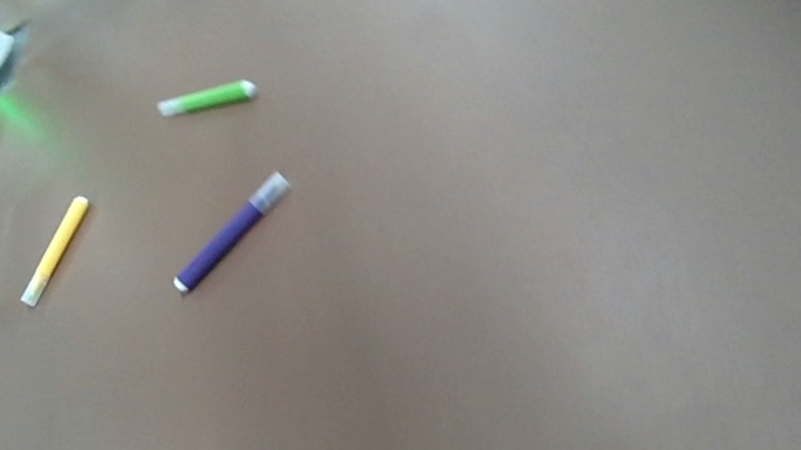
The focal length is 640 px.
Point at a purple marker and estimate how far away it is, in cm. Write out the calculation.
Pixel: (262, 201)
Edges: (177, 287), (284, 178)
Size in the image = sqrt((284 - 177)^2 + (287 - 178)^2) = 153 px
Actual size ≈ 13.1 cm
Depth = focal length * actual size / size in the image = 640 * 13.1 / 153 = 54.8 cm
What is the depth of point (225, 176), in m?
0.608
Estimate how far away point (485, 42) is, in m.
0.511
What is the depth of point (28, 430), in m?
0.584
